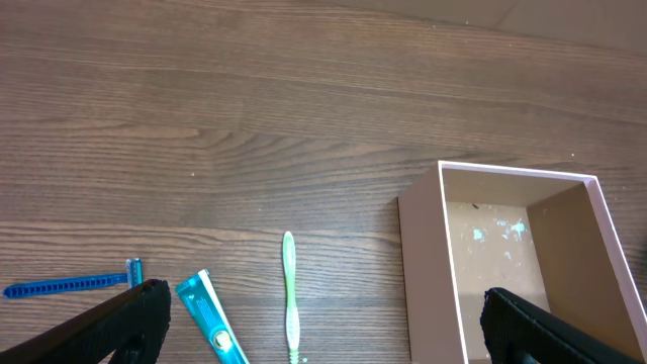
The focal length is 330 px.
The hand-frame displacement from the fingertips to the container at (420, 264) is 9.8 cm to the right, 15.1 cm down and 19.5 cm forward.
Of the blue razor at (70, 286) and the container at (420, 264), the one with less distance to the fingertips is the container.
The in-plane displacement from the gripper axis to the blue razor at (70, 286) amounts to 23.9 cm to the left and 15.0 cm down.
